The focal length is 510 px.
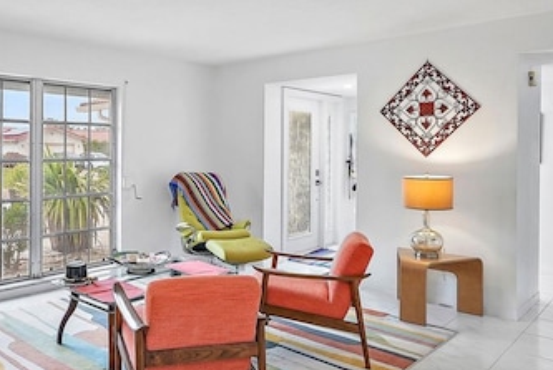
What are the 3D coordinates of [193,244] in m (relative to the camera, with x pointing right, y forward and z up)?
(-0.85, 5.05, -0.59)

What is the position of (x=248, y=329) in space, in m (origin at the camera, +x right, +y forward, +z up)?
(-0.15, 2.42, -0.66)

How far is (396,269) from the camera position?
16.6 ft

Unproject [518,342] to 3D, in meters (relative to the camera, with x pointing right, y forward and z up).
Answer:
(1.65, 4.04, -1.09)

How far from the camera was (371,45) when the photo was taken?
16.6 feet

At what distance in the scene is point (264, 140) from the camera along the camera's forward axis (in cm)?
595

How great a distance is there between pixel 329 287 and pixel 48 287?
8.95ft

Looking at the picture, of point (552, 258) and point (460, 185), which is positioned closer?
point (460, 185)

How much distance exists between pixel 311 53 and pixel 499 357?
10.6 ft

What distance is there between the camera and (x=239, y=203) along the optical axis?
20.4 ft

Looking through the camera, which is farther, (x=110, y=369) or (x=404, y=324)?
(x=404, y=324)

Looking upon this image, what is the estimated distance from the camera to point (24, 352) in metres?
3.18

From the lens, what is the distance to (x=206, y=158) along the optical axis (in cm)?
630

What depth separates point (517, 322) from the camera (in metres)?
4.50

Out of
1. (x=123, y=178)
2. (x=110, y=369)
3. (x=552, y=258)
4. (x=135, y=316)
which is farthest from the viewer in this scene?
(x=552, y=258)

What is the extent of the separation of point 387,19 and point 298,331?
99.7 inches

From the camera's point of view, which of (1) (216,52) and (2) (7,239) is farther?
(1) (216,52)

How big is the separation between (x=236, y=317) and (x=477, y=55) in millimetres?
3300

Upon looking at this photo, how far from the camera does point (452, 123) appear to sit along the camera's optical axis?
4.70 meters

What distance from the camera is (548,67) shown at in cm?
545

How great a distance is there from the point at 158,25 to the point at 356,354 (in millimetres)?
2910

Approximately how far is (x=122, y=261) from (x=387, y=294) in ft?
8.53

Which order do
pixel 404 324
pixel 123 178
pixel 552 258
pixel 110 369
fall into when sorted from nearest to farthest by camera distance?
pixel 110 369, pixel 404 324, pixel 123 178, pixel 552 258
